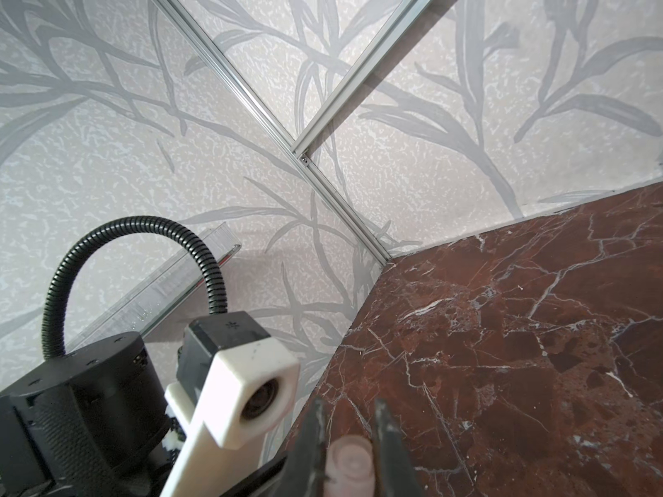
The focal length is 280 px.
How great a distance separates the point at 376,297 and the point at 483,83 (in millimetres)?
475

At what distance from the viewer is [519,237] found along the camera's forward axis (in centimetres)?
48.0

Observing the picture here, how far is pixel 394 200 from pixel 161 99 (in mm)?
579

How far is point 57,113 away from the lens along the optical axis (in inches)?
21.76

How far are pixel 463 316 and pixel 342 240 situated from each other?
43.2cm

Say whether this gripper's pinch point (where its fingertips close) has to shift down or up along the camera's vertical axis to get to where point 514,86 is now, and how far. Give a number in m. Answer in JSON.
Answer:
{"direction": "up", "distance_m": 0.285}

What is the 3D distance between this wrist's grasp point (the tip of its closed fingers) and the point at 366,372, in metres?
0.471

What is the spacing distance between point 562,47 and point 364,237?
56.0 cm

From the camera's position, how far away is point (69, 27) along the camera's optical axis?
591 mm

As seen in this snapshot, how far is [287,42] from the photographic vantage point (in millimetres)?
593

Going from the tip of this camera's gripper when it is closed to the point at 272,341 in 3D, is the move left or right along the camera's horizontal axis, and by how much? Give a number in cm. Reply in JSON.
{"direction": "left", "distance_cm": 3.0}

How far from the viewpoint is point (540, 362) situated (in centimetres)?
31.0

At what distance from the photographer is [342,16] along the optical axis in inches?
19.68

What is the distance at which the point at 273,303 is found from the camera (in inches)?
26.93

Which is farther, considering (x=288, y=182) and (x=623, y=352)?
(x=288, y=182)

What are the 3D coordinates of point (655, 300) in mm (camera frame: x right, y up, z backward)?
(331, -50, -270)

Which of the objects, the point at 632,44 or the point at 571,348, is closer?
the point at 571,348

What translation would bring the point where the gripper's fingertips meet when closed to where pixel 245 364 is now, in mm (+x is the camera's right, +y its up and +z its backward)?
(-36, 9, -15)

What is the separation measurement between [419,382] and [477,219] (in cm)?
35.9

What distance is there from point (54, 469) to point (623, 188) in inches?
26.59

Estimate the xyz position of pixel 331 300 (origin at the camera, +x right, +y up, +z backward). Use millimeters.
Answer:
(2, -133, -761)

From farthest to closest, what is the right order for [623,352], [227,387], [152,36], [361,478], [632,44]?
[152,36] > [632,44] > [623,352] > [227,387] > [361,478]

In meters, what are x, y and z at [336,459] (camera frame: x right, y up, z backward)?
(0.001, -0.047, -0.066)

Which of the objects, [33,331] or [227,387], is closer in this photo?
[227,387]

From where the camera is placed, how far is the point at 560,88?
0.390 m

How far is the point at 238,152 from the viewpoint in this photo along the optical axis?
2.344 feet

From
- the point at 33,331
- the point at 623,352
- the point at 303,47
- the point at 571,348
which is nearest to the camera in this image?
the point at 623,352
